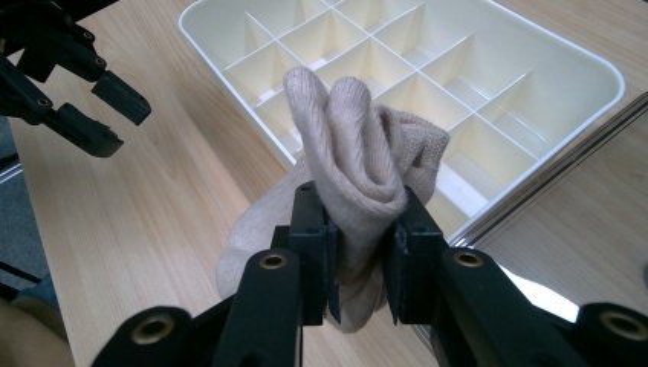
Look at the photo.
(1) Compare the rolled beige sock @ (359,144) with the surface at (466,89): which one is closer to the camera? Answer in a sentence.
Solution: For the rolled beige sock @ (359,144) versus the surface at (466,89), closer to the camera is the rolled beige sock @ (359,144).
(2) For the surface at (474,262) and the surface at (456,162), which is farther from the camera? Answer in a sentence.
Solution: Given the surface at (474,262) and the surface at (456,162), the farther one from the lens is the surface at (456,162).
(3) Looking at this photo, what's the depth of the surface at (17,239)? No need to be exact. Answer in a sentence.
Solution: The surface at (17,239) appears at a camera distance of 1035 millimeters.
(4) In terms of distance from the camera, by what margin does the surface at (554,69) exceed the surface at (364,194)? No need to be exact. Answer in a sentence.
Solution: Depth-wise, the surface at (554,69) exceeds the surface at (364,194) by 161 millimeters.
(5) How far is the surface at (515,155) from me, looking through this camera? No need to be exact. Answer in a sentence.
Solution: Seen from the camera, the surface at (515,155) lies at a depth of 226 millimeters.
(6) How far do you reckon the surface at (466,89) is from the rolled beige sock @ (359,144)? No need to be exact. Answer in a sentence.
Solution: As the crow flies, the surface at (466,89) to the rolled beige sock @ (359,144) is 266 millimeters.
